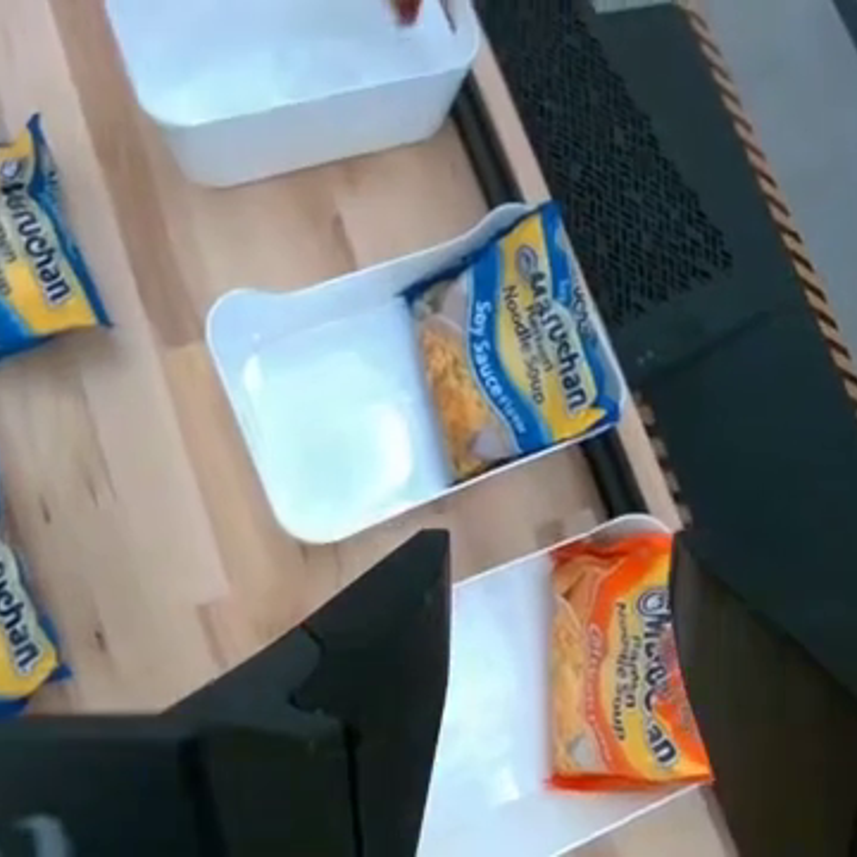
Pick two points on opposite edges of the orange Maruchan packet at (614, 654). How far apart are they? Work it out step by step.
Physical span: about 12.4 cm
Opposite edges: (601, 542), (631, 786)
Apparent span = sqrt((631 - 601)^2 + (786 - 542)^2) = 246 px
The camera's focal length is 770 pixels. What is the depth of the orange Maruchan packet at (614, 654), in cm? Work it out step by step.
Depth = focal length * physical span / apparent span = 770 * 12.4 / 246 = 38.8 cm
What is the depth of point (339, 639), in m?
0.072
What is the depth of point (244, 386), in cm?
45.0
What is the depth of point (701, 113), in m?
1.576
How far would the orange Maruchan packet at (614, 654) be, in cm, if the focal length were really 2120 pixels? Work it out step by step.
Depth = focal length * physical span / apparent span = 2120 * 12.4 / 246 = 106.9 cm
